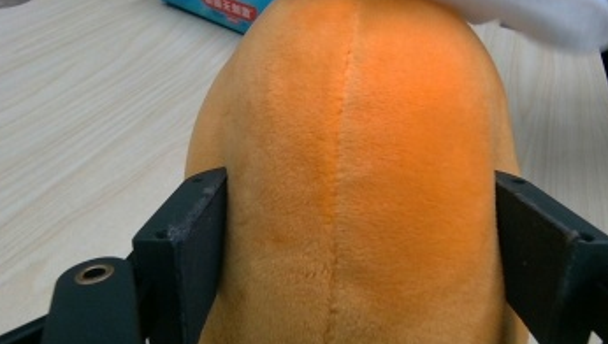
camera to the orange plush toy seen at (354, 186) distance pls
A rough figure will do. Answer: around 7 centimetres
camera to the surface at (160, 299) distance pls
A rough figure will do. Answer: around 7 centimetres
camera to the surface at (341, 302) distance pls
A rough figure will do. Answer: around 7 centimetres
